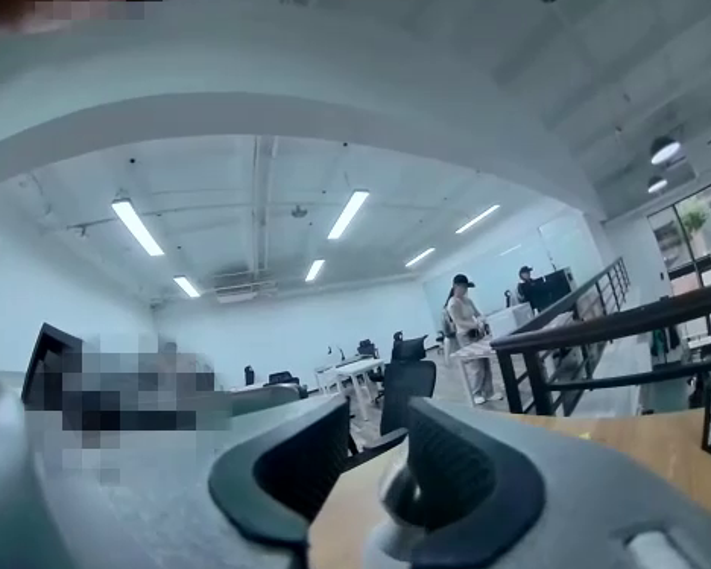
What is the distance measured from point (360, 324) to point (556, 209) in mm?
5290

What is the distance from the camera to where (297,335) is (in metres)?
5.356

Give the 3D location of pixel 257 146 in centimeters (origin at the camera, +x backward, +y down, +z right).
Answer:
(-215.9, -145.8, -107.2)

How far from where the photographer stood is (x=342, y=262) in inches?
236.03

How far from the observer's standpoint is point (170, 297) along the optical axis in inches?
181.69

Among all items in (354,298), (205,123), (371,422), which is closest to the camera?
(205,123)

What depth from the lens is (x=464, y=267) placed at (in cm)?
563.8

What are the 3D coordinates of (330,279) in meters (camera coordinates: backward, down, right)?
(-5.848, -0.135, -0.644)

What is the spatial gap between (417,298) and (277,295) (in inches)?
143.23

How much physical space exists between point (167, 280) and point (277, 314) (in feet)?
8.544

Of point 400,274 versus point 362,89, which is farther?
point 400,274

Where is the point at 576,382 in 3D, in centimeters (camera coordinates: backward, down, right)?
(-62.0, 39.3, 85.2)

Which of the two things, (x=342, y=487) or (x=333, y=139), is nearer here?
(x=342, y=487)

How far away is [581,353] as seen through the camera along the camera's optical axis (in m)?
1.337

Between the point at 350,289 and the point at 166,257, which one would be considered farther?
the point at 350,289

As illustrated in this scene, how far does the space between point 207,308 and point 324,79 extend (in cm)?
540.9

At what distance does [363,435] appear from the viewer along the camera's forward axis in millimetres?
2651

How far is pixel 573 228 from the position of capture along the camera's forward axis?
11.052 feet

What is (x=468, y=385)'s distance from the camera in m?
2.026

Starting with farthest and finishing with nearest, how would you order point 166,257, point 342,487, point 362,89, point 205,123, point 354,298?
point 354,298 > point 166,257 > point 362,89 > point 205,123 > point 342,487

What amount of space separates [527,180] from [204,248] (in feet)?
16.038

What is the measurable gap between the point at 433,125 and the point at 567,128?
419.2 centimetres

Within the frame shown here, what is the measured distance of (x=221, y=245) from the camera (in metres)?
3.923
